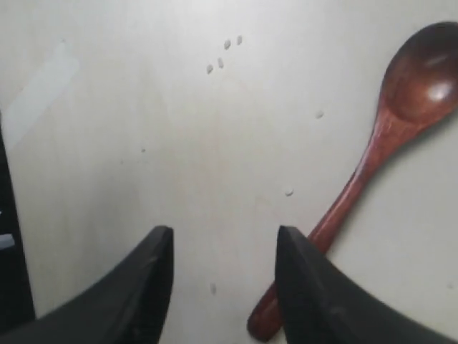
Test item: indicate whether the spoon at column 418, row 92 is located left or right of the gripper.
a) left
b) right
b) right
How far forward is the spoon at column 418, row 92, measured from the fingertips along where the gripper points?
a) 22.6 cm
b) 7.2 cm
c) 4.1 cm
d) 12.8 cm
b) 7.2 cm
